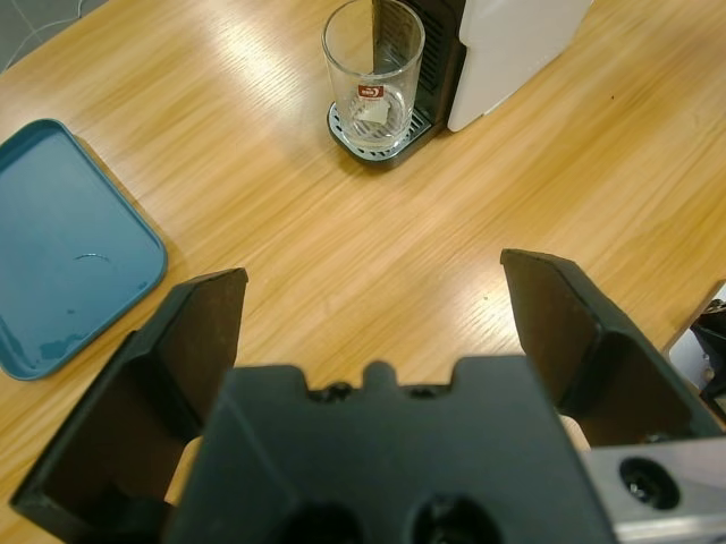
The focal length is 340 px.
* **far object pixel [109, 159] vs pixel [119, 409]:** pixel [109, 159]
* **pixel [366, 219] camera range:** 31.9 cm
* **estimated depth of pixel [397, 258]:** 31.0 cm
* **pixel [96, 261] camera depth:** 30.8 cm
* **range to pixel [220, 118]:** 34.6 cm
